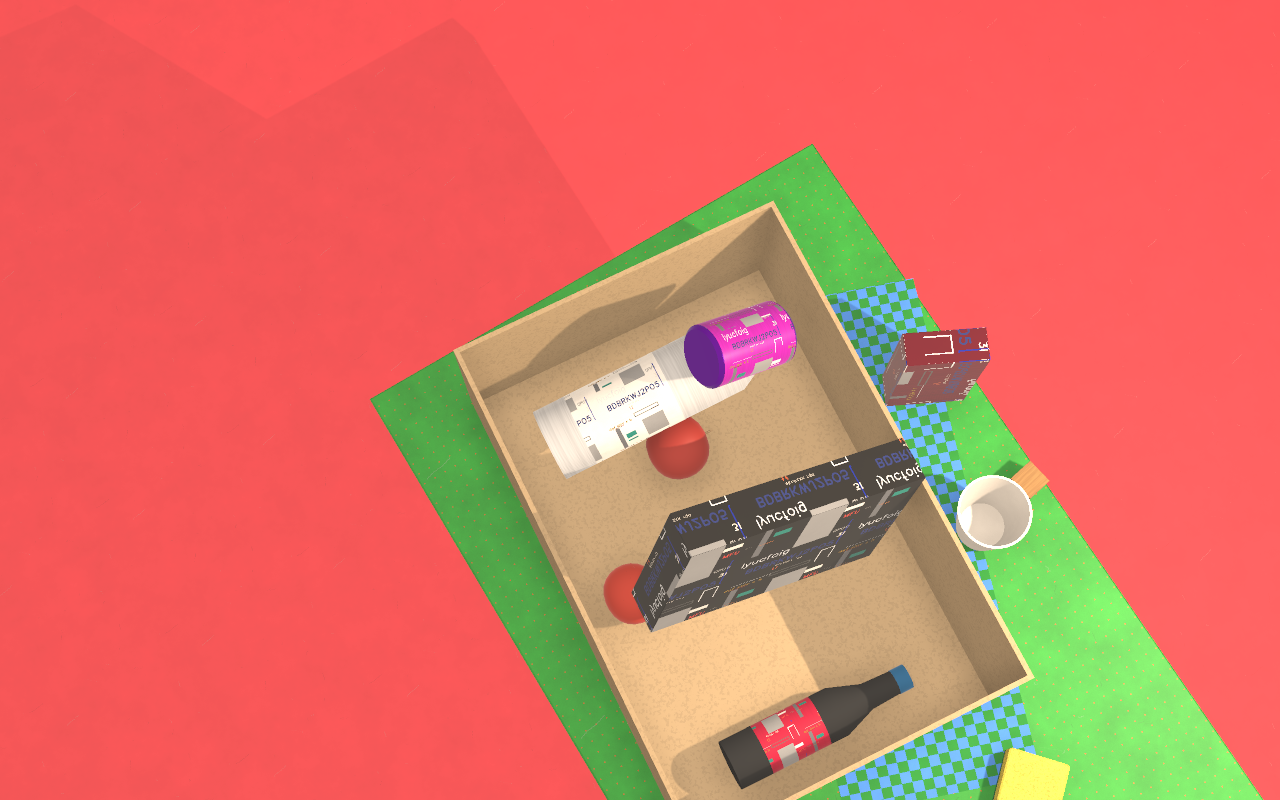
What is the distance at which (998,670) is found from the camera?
77.91 inches

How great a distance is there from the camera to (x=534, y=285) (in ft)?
9.508

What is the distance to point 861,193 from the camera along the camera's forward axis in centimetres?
294.0

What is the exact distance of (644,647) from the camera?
2094 mm

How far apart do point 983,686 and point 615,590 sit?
449 millimetres

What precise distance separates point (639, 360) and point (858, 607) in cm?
39.5

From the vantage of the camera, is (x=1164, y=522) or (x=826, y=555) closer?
(x=826, y=555)

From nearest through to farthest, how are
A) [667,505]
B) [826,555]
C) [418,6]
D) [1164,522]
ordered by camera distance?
[826,555] → [667,505] → [1164,522] → [418,6]

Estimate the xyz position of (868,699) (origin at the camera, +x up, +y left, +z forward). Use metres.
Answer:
(-0.344, -0.262, 2.032)

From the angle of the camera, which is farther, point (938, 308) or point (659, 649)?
point (938, 308)

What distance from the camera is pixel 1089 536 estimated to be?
9.151 ft

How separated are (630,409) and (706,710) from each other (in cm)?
36.7

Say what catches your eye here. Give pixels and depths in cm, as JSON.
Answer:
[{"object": "box", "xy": [935, 366], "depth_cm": 201.2}]

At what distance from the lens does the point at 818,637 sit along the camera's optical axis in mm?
2097

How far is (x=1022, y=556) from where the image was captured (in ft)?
6.973

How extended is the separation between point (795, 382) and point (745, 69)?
981 mm

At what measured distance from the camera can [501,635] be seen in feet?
9.020

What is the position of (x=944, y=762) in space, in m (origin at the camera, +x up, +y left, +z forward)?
(-0.422, -0.355, 2.062)
